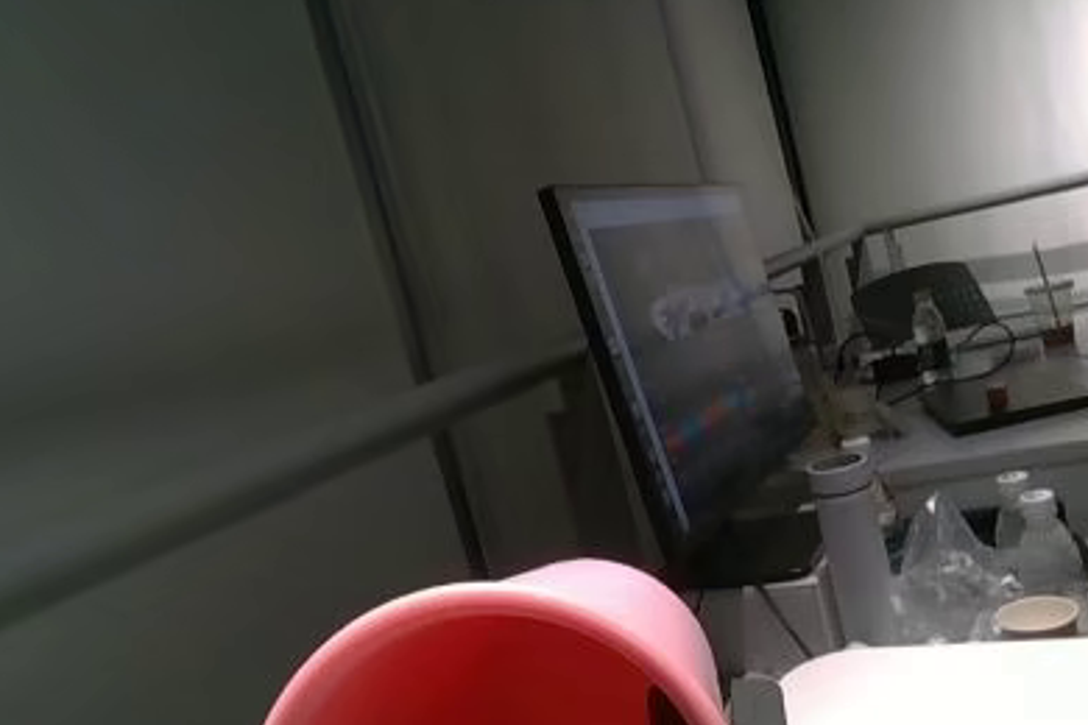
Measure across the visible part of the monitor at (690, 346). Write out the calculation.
True span ≈ 35.2 cm
Opposite edges: (634, 188), (743, 493)
Apparent span = √((743 - 634)² + (493 - 188)²) = 324 px
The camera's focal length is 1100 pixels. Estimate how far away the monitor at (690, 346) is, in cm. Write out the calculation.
Distance = focal length · true span / apparent span = 1100 · 35.2 / 324 = 119.5 cm
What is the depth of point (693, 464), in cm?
108.3
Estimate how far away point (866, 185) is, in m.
3.247
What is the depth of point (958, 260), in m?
3.164
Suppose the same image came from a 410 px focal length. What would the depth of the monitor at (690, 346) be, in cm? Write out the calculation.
Distance = focal length · true span / apparent span = 410 · 35.2 / 324 = 44.5 cm
